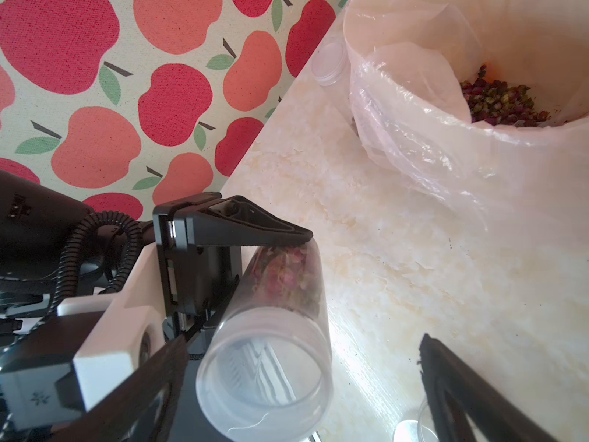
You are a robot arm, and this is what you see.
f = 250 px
Query: Looking at this photo, is the spot at column 75, row 319 farther from the camera than the spot at column 113, row 160? (yes/no)
Result: No.
Query: Looking at this photo, is the spot at column 101, row 145 farther from the camera than the spot at column 20, row 419? (yes/no)
Result: Yes.
Query: Looking at this photo, is the spot at column 532, row 173 farther from the camera than the spot at column 436, row 69? (yes/no)
Result: No.
Query: How far is the spot at column 180, row 231 from me, looking through this camera in millimeters? A rough figure will do. Answer in a sentence.
Result: From the viewpoint of this photo, the spot at column 180, row 231 is 156 mm away.
Query: Give me the direct distance from the spot at column 180, row 231 to the spot at column 532, row 173. Measure in millimeters. A rough figure will do. Answer in a sentence.
Result: Measured point to point, the spot at column 180, row 231 and the spot at column 532, row 173 are 205 mm apart.
